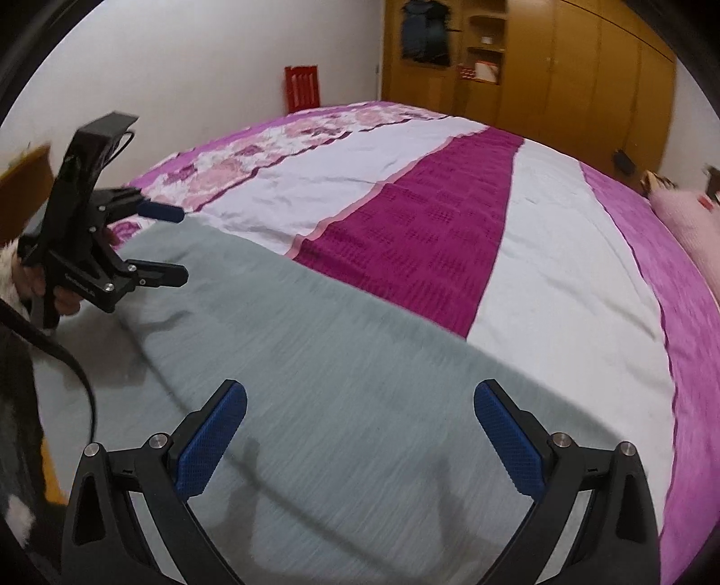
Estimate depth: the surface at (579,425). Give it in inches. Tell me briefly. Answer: Close to 5.6 inches.
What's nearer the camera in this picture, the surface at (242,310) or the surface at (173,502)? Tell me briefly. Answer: It's the surface at (173,502).
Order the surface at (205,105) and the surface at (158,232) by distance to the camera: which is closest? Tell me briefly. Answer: The surface at (158,232) is nearer the lens.
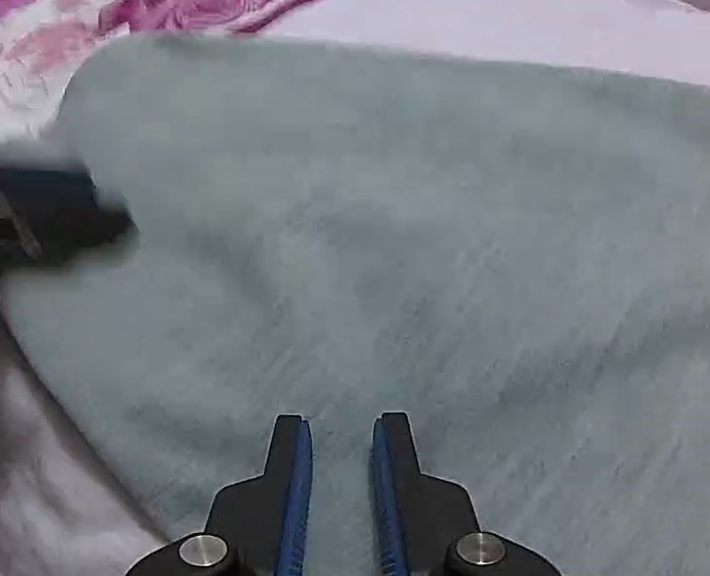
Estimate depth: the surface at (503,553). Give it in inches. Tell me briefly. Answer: Close to 3.1 inches.
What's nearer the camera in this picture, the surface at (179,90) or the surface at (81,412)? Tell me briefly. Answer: It's the surface at (81,412).
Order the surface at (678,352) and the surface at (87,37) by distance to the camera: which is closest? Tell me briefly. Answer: The surface at (678,352) is nearer the lens.
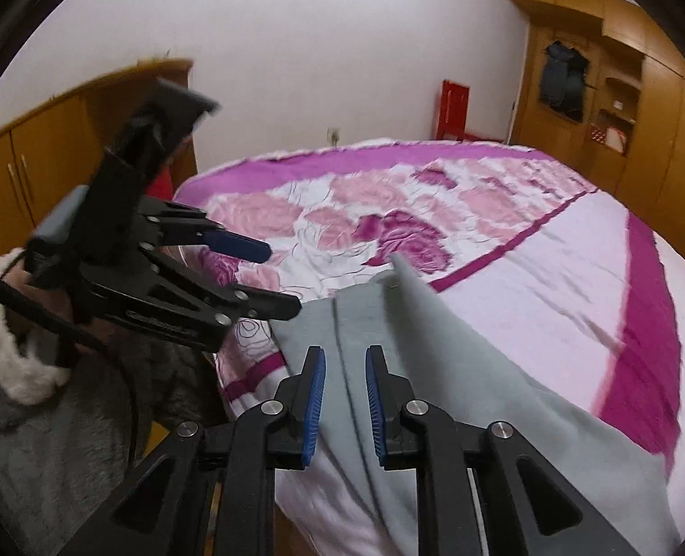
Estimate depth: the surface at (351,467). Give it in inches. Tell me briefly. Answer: Close to 5.8 inches.
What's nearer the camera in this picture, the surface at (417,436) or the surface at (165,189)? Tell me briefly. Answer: It's the surface at (417,436).
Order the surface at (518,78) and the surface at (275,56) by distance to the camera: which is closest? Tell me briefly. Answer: The surface at (275,56) is nearer the lens.
